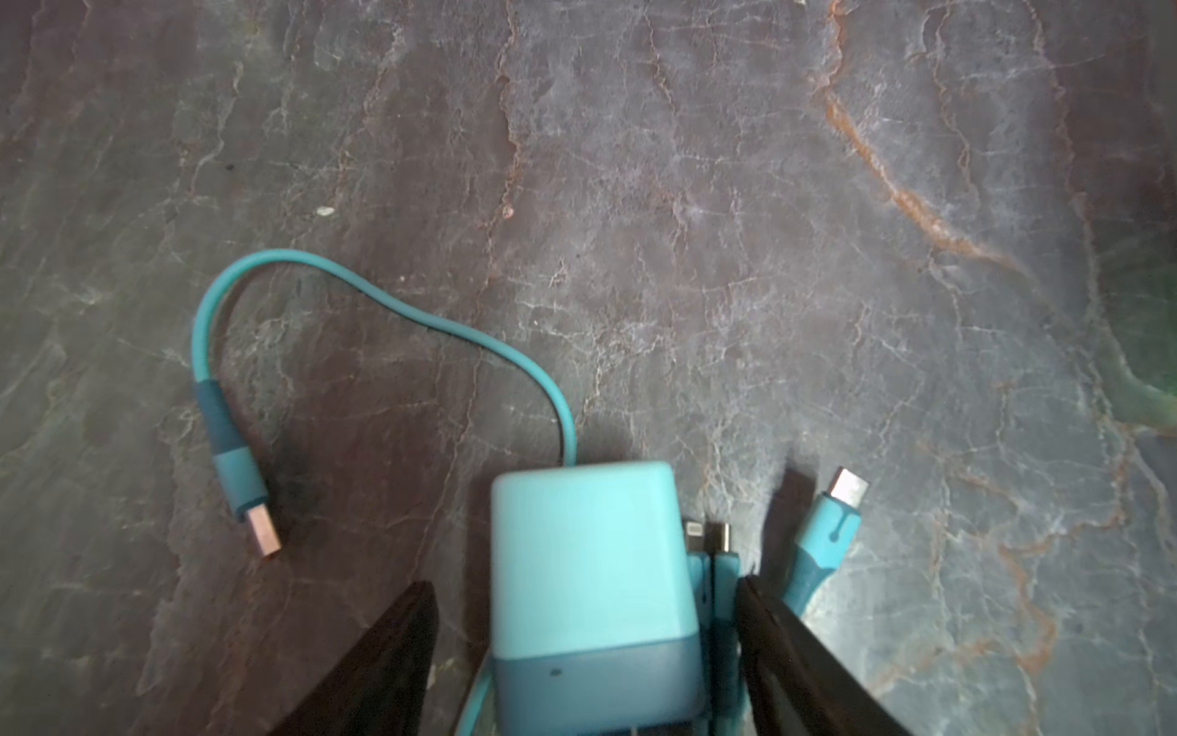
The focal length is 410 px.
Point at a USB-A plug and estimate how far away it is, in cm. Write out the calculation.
Pixel: (262, 531)
Edges: (202, 380), (269, 554)
Size in the image = sqrt((269 - 202)^2 + (554 - 380)^2) = 186 px
Actual size ≈ 5.5 cm
Distance = focal length * actual size / size in the image = 410 * 5.5 / 186 = 12.1 cm
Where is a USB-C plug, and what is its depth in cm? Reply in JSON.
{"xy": [846, 487], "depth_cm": 10.4}
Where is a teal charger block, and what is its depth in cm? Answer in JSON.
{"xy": [585, 535], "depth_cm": 8.7}
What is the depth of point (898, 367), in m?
0.120
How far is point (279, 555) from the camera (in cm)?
11.3
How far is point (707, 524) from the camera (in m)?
0.111
